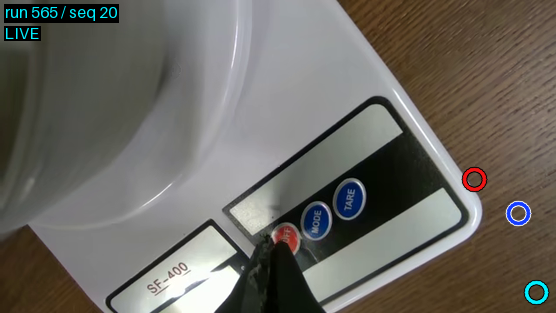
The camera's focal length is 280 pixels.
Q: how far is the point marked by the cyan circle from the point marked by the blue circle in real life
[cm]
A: 3 cm
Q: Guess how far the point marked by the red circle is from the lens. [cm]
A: 11 cm
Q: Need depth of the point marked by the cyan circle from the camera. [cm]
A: 11 cm
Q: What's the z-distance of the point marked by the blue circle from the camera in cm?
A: 11 cm
